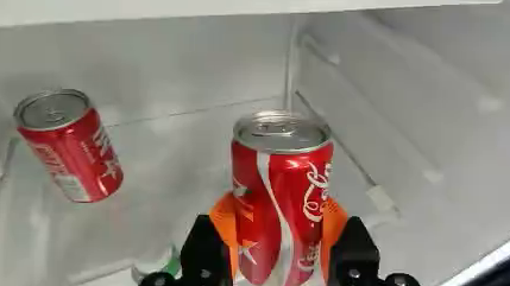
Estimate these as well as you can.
What would the red can near (63, 131) measure tip to tip?
4.2 inches
If I'm looking through this camera, how far away is the fridge near (452, 12)?
8.6 inches
How far does the camera sit from the red can near (63, 131)?
8.7 inches
